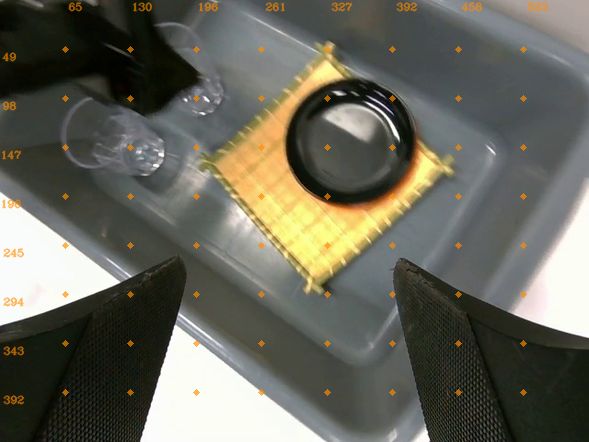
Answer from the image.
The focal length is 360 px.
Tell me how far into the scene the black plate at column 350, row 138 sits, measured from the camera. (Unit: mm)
Approximately 431 mm.
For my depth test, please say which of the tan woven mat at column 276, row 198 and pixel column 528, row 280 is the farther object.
The tan woven mat at column 276, row 198.
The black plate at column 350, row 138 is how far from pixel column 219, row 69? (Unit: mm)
Approximately 202 mm.
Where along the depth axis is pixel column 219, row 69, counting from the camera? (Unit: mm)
Approximately 478 mm.
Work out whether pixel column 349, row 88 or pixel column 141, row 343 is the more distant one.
Pixel column 349, row 88.
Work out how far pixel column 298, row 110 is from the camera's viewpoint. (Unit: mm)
Approximately 434 mm.
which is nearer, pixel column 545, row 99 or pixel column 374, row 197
Pixel column 545, row 99.
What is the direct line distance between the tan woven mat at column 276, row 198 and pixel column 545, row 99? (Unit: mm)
Approximately 292 mm.
